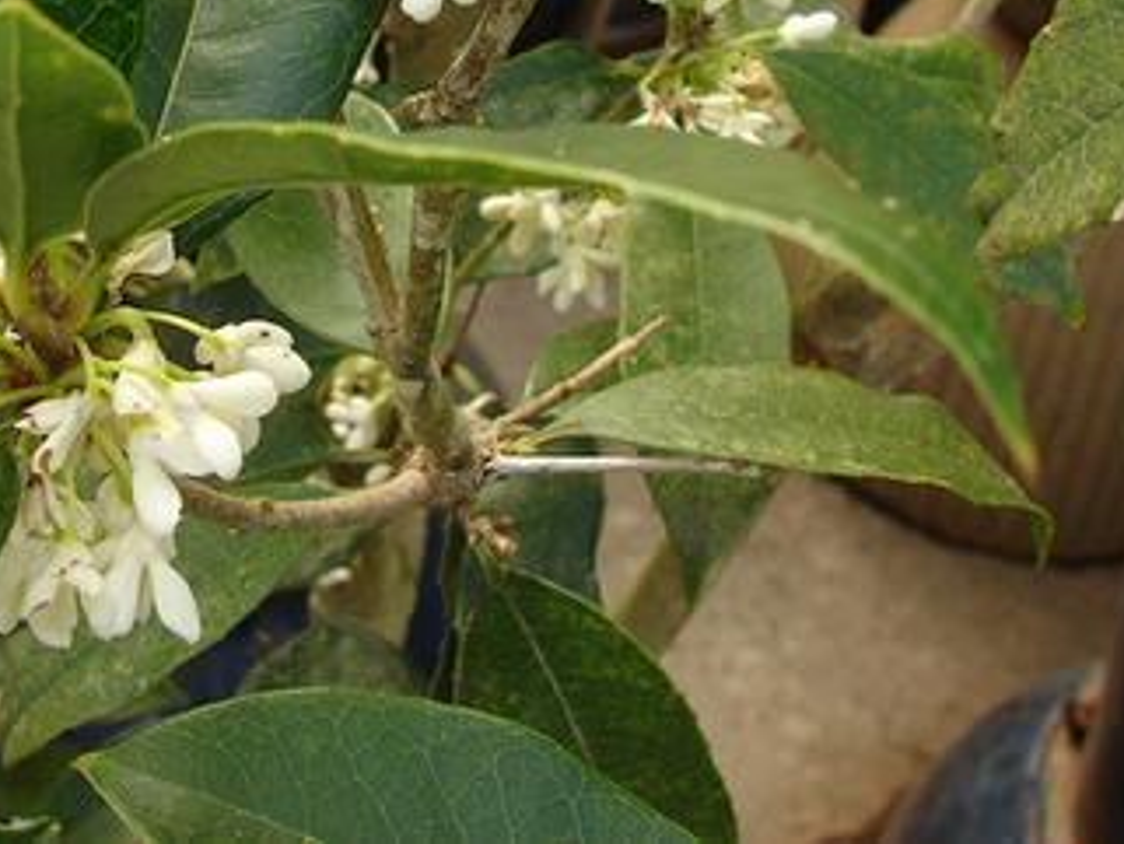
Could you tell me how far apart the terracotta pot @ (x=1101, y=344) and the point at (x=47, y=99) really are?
711 millimeters
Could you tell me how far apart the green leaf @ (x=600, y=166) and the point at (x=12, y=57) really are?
67 millimeters
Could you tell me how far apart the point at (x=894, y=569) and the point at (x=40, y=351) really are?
751 millimeters
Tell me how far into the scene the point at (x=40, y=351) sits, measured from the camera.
431 millimeters
